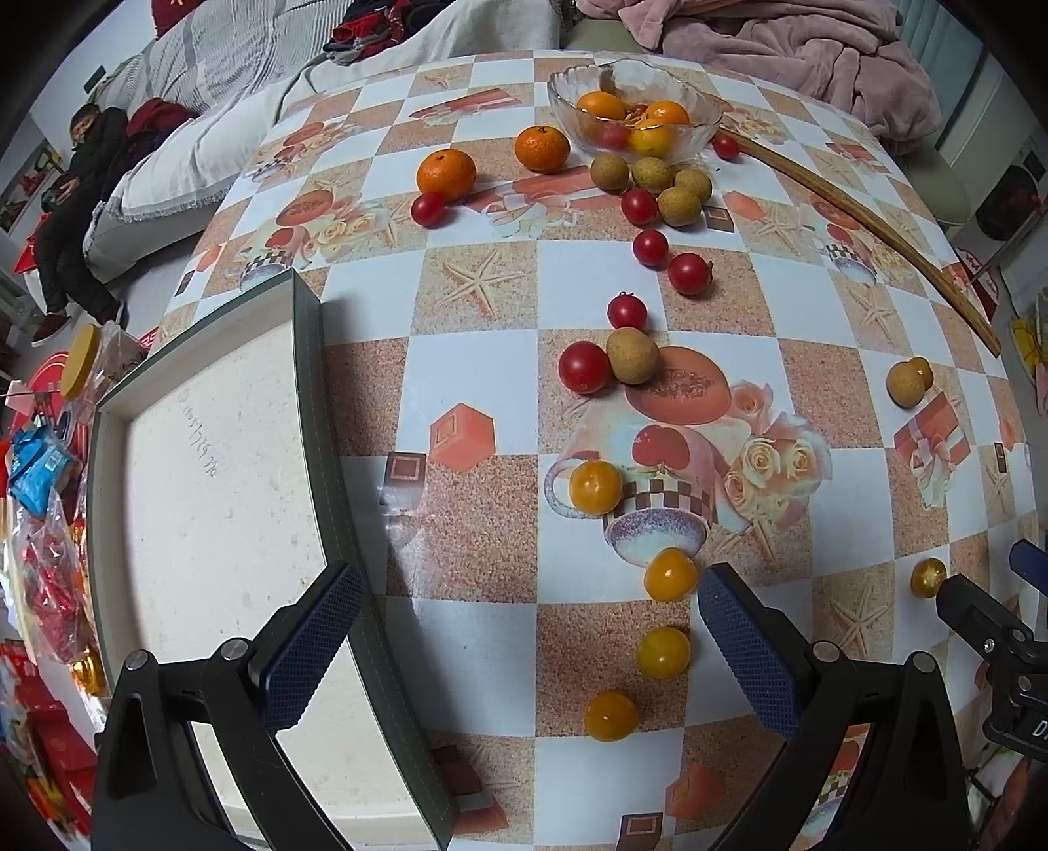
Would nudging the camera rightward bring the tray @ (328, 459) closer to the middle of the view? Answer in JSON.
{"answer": "no"}
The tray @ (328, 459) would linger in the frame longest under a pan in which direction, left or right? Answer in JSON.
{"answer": "left"}
